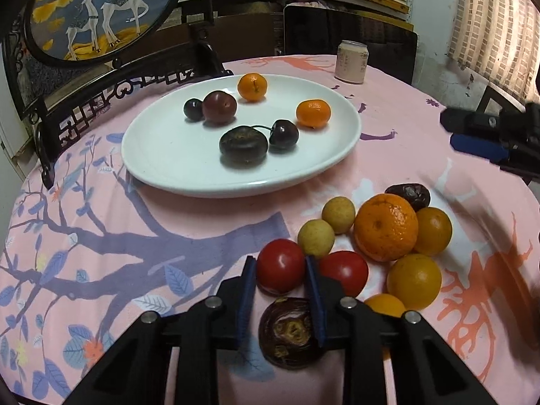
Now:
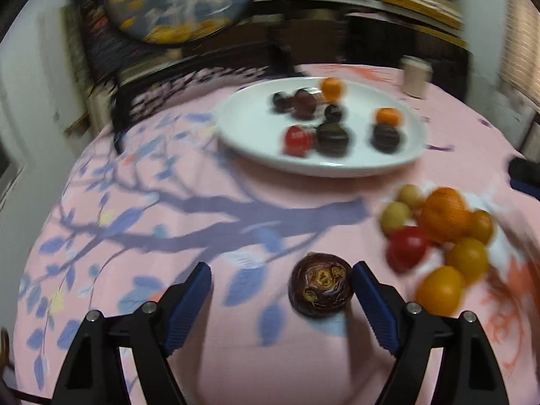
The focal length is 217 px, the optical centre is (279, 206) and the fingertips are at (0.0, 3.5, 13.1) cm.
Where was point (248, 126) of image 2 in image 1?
[158, 145]
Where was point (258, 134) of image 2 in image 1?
[166, 154]
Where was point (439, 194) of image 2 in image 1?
[377, 202]
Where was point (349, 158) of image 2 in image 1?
[264, 169]
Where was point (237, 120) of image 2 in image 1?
[146, 140]
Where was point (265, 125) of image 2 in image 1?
[179, 139]
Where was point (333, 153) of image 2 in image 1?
[246, 166]
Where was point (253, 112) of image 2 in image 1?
[166, 125]
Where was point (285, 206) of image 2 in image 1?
[193, 237]
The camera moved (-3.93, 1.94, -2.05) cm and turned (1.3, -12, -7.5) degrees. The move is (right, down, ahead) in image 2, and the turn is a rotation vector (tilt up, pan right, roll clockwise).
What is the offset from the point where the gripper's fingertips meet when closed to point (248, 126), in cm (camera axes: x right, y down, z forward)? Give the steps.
Same point in image 1: (158, 145)
Lens distortion: too large to triangulate
Depth ≈ 25.0 cm
Right of the camera ≈ -3.8 cm
Down from the camera ≈ -9.7 cm
Offset = (right, down, depth) − fingertips = (-3.8, -9.7, 25.0) − (0.0, 3.5, 13.1) = (-3.8, -13.2, 11.9) cm
Between the fingers? no
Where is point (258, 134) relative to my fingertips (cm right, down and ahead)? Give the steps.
Same point in image 1: (166, 154)
Lens distortion: too large to triangulate
Depth ≈ 24.2 cm
Right of the camera ≈ -2.5 cm
Down from the camera ≈ -8.3 cm
Offset = (right, down, depth) − fingertips = (-2.5, -8.3, 24.2) − (0.0, 3.5, 13.1) = (-2.5, -11.8, 11.1) cm
Between the fingers? no
